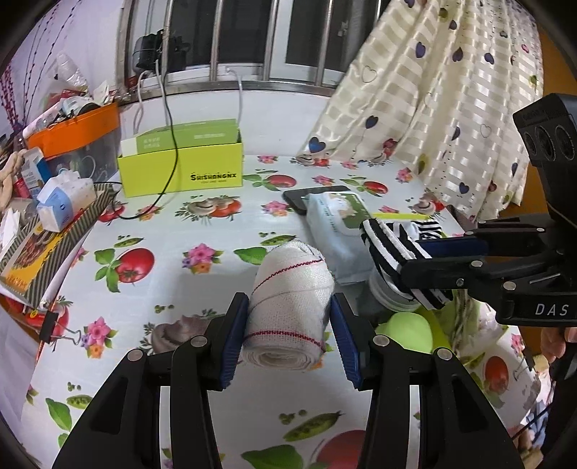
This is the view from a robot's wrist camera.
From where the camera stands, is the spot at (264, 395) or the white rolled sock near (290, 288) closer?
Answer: the white rolled sock near (290, 288)
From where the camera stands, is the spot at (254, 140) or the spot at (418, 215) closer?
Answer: the spot at (418, 215)
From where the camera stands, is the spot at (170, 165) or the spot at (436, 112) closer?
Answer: the spot at (170, 165)
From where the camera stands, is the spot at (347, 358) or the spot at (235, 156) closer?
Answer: the spot at (347, 358)
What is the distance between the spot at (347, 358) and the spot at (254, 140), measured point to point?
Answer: 23 inches
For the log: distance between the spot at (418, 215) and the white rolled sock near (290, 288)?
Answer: 15 inches
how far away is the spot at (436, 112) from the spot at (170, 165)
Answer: 30 inches
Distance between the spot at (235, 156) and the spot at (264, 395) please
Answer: 16 inches
